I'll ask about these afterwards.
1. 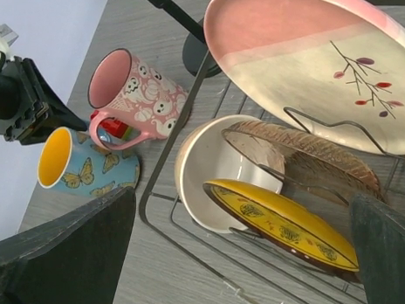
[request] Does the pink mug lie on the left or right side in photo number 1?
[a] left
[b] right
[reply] [a] left
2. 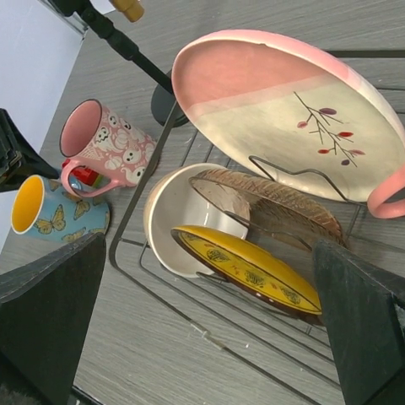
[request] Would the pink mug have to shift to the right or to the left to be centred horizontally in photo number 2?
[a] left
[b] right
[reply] [b] right
